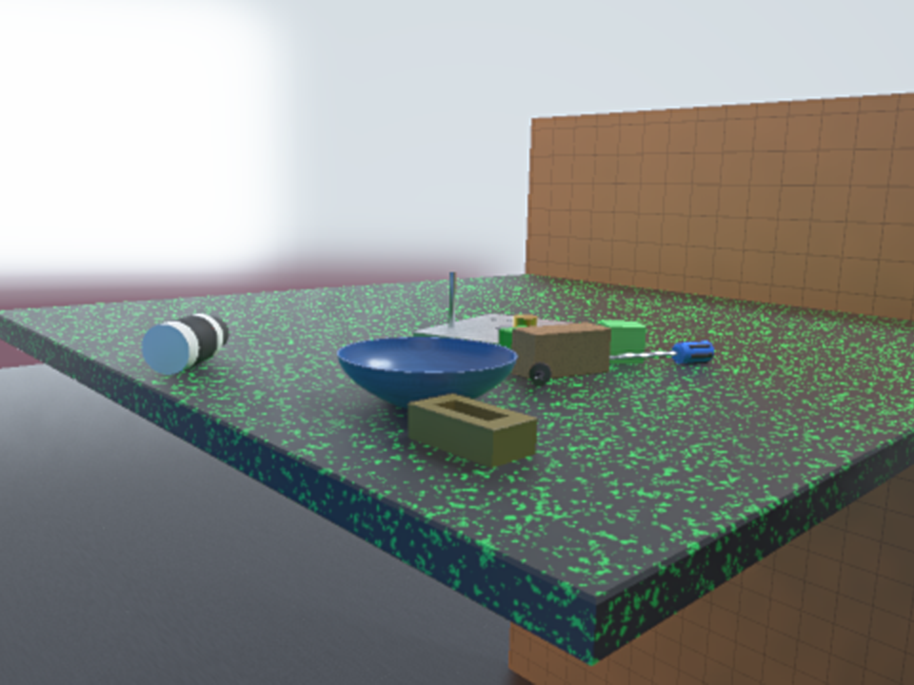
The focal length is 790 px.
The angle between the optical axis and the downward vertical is 79°.
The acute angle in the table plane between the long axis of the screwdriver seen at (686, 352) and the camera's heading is 67°.
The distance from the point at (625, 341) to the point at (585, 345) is 7cm.
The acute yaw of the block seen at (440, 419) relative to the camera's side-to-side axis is 46°.
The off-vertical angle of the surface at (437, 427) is 0°.
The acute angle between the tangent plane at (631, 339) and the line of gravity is 0°.
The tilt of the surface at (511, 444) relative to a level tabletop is 90°.
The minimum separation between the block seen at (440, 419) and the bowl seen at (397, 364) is 1cm.
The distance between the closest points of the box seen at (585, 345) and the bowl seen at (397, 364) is 5cm.
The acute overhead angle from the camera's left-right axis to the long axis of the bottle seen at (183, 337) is 81°.
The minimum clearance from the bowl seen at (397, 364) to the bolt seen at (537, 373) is 3cm.
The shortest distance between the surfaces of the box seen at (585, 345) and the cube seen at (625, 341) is 3cm.
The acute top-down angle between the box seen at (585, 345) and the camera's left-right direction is 30°.
